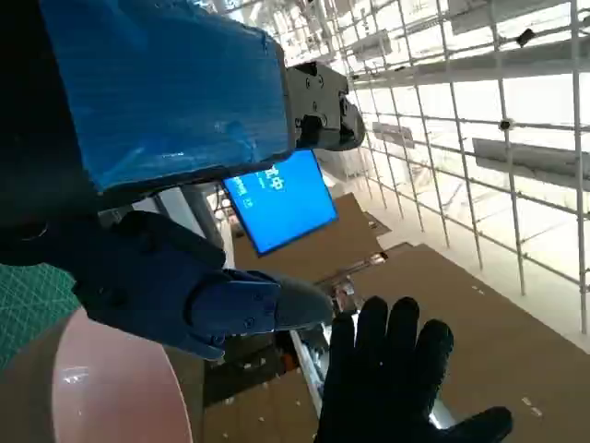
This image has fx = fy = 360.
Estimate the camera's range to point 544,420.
Approx. 5.5 ft.
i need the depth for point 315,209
Approx. 4.4 ft.
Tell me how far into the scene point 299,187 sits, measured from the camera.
Approx. 4.3 ft.
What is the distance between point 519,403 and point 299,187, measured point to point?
Approx. 5.2 ft.
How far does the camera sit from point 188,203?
Approx. 3.8 ft.
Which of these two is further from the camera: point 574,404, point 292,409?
Point 292,409.
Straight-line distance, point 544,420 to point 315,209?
Approx. 5.0 ft.
